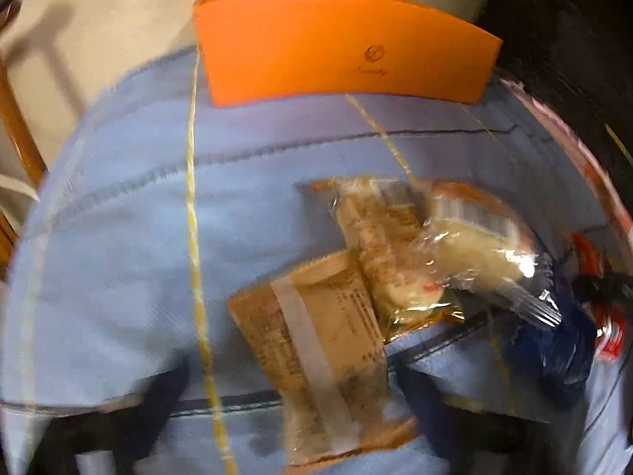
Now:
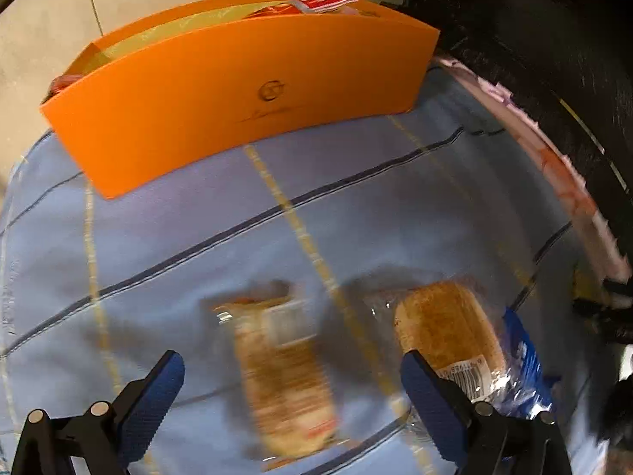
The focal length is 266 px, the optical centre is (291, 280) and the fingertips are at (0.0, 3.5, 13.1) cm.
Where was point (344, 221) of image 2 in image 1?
[426, 153]
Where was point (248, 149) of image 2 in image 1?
[348, 96]
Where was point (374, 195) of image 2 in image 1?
[449, 147]
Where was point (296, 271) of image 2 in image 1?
[392, 172]
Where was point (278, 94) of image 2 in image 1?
[379, 57]
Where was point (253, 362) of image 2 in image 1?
[364, 216]
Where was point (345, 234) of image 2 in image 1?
[427, 161]
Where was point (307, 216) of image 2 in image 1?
[398, 144]
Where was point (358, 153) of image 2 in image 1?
[435, 120]
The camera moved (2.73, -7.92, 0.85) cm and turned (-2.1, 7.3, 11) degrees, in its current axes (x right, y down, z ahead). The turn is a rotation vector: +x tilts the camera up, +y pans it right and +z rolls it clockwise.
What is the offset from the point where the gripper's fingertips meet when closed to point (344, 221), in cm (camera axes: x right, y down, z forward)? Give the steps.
Match in image 1: (426, 153)
Lens distortion: too large to triangulate
Depth by eye ~ 16.5 cm
Right of the camera ~ 3.4 cm
Down from the camera ~ -3.8 cm
From the fingertips = (right, down, depth) - fingertips = (3.4, -3.8, 16.5) - (0.0, 3.5, 13.1) = (3.4, -7.3, 3.4) cm
Between the fingers? no
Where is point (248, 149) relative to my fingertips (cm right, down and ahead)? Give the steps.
Match in image 1: (348, 96)
Lens distortion: too large to triangulate
Depth by eye ~ 18.5 cm
Right of the camera ~ -3.3 cm
Down from the camera ~ -10.1 cm
From the fingertips = (right, down, depth) - fingertips = (-3.3, -10.1, 18.5) - (0.0, 3.5, 13.1) = (-3.3, -13.6, 5.4) cm
Between the fingers? no
